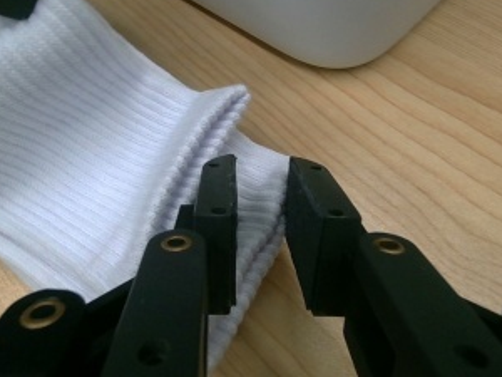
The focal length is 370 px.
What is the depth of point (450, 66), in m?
0.151
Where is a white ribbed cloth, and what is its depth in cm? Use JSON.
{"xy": [49, 141], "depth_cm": 11.1}
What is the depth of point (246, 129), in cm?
14.4
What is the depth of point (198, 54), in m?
0.165
